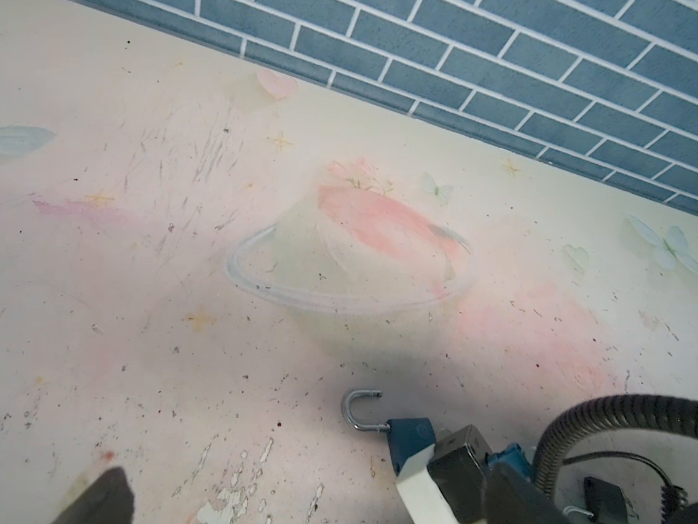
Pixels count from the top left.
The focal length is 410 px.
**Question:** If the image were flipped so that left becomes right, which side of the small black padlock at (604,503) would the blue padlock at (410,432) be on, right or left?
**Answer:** right

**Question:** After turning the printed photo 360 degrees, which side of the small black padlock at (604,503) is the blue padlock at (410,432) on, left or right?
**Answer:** left

